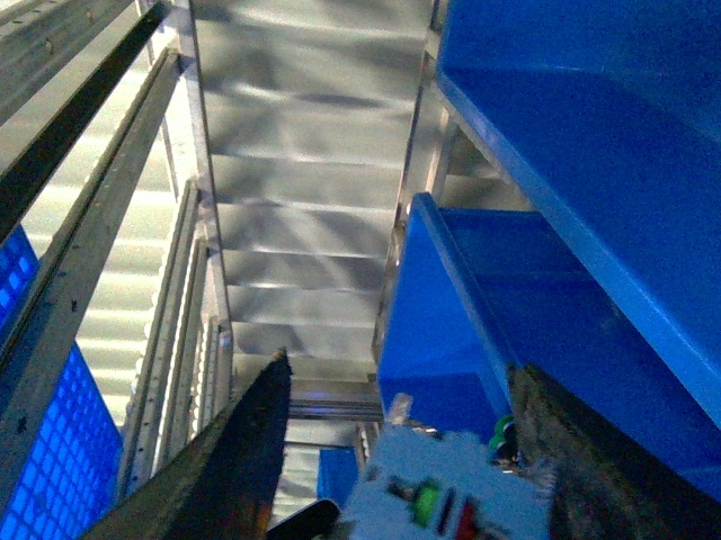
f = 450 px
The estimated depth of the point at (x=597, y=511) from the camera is 6.8 cm.
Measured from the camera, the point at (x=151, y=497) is 6.1 cm away.
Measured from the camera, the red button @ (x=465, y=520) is 7.6 cm away.
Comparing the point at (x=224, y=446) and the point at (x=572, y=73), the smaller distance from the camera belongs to the point at (x=224, y=446).
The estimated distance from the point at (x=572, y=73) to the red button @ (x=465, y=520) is 47.0 cm.
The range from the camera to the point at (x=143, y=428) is 54.5 cm.
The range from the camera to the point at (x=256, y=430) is 7.5 cm.
